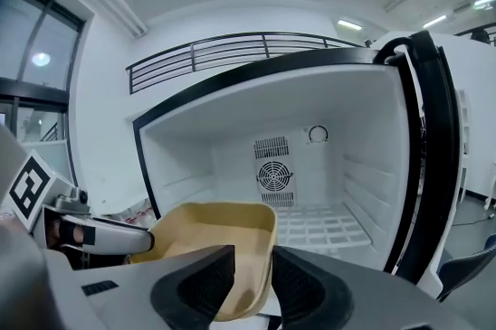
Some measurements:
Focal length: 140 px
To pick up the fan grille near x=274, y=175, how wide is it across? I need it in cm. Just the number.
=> 7.8
